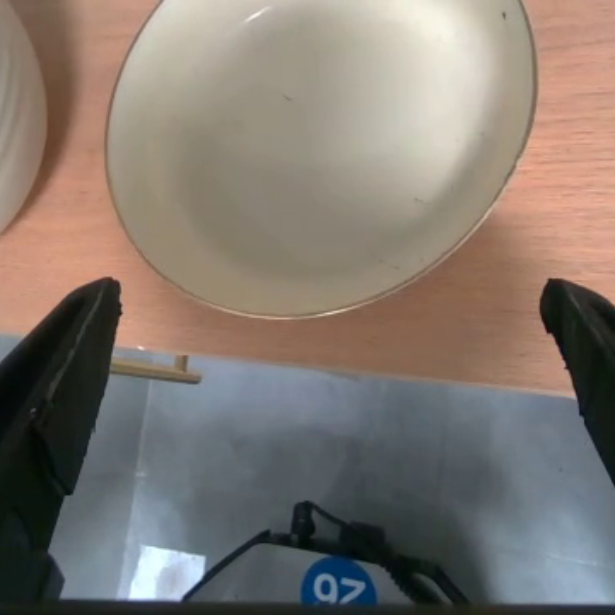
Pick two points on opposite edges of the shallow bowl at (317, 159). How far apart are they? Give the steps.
True size ≈ 15.0 cm
Opposite edges: (106, 159), (518, 159)
Apparent size = 518 - 106 = 412 px
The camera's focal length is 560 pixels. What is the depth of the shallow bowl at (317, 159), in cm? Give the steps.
Depth = focal length * true size / apparent size = 560 * 15.0 / 412 = 20.4 cm
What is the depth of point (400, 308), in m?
0.196
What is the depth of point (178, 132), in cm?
23.7
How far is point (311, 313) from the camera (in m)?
0.188
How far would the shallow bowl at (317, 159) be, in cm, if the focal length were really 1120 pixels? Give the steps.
Depth = focal length * true size / apparent size = 1120 * 15.0 / 412 = 40.8 cm
